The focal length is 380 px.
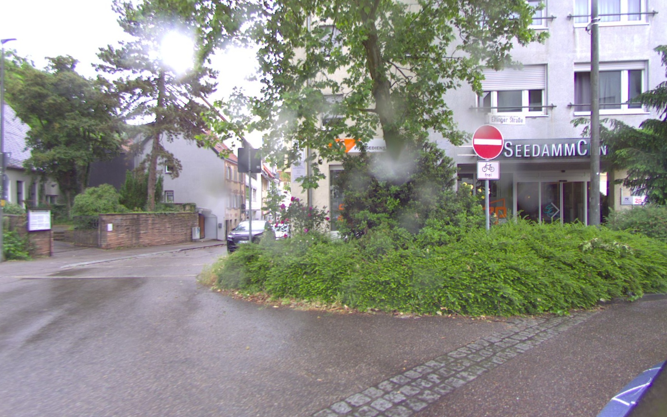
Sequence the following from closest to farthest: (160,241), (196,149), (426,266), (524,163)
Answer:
(426,266)
(524,163)
(160,241)
(196,149)

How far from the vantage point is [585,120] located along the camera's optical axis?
989 cm

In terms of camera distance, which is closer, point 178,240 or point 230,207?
point 178,240

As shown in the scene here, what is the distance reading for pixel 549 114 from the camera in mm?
12148

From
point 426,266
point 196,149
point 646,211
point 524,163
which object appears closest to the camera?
point 426,266

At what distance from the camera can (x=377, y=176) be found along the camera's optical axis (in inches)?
301

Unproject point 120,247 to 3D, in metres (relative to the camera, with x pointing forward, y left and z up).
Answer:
(20.95, 11.95, -2.12)

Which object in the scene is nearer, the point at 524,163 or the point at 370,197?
the point at 370,197

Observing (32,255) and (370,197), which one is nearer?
(370,197)

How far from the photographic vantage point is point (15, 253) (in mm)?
14353

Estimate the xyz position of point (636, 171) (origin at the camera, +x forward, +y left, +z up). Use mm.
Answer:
(9724, -7436, 886)

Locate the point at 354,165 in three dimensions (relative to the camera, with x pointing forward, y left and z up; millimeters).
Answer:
(7812, -429, 836)

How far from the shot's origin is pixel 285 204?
8.51m

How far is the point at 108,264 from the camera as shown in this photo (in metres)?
13.5

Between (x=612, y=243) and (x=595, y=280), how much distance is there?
92cm

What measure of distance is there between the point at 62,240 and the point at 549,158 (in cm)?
2379

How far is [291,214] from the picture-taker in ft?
30.1

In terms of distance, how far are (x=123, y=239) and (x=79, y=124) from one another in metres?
9.84

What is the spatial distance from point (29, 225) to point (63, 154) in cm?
1173

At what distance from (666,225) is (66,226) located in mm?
30644

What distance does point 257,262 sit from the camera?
24.4ft

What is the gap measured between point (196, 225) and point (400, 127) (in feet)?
83.8

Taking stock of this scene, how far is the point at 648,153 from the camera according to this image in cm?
909
